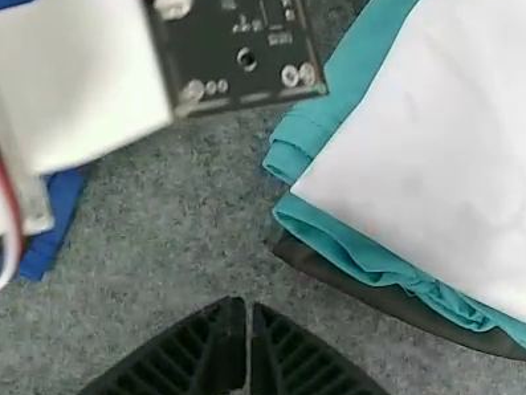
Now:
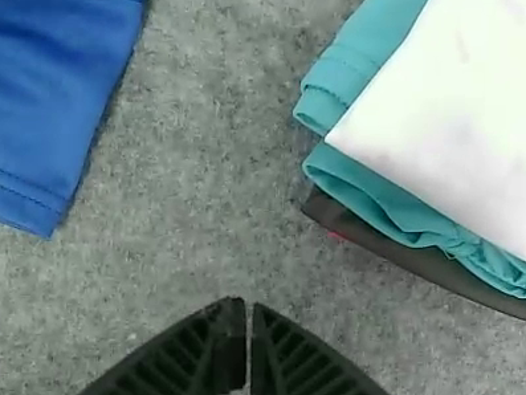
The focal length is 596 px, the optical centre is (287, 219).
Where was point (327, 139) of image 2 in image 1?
[293, 189]
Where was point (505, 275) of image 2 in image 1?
[461, 310]
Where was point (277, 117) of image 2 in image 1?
[251, 164]
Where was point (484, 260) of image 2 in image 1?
[441, 297]
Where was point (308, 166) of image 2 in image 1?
[277, 212]
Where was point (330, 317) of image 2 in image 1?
hidden
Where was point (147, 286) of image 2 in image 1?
[129, 324]
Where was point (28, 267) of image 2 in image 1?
[17, 307]
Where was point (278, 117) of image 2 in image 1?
[252, 164]
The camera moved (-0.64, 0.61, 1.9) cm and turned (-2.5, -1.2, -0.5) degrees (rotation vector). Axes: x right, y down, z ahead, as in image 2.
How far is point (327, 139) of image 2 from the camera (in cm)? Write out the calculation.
Same point in image 1: (293, 189)
Lens distortion: small
Without the rotation = (293, 189) rotated by (2.5, 1.2, 0.5) degrees = (306, 163)
Disparity in y = 163 - 139 = 24 px
Pixels from centre = 163 - 219 = -56 px
Depth = (focal length * move down - pixels from centre * move ahead) / disparity = (596 * 0.61 - (-56) * 1.9) / 24 = (363.56 - (-106.4)) / 24 = 469.96 / 24 = 19.6 cm
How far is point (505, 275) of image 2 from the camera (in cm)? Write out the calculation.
Same point in image 1: (461, 310)
Lens distortion: small
Without the rotation = (461, 310) rotated by (2.5, 1.2, 0.5) degrees = (473, 286)
Disparity in x = 473 - 505 = -32 px
Pixels from centre = 473 - 287 = 186 px
Depth = (focal length * move right - pixels from centre * move ahead) / disparity = (596 * (-0.64) - 186 * 1.9) / (-32) = (-381.44 - 353.4) / (-32) = -734.84 / (-32) = 23.0 cm
